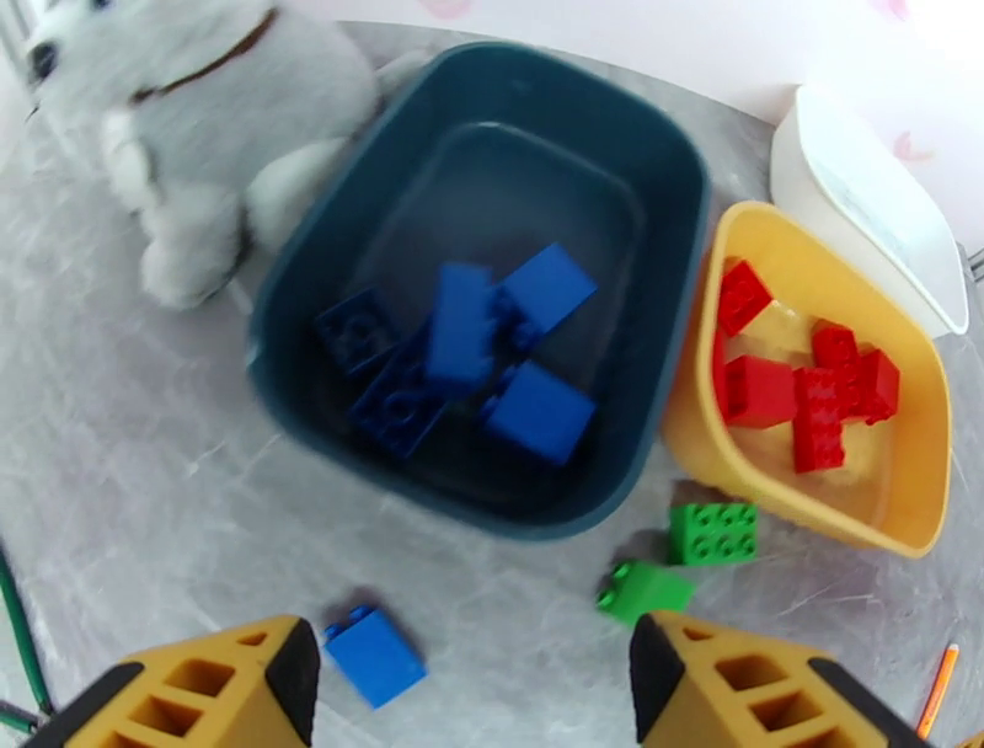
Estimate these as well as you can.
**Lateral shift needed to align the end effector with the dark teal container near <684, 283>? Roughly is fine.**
0.09 m to the right, more or less.

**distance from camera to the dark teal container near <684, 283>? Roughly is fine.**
Approximately 0.22 m.

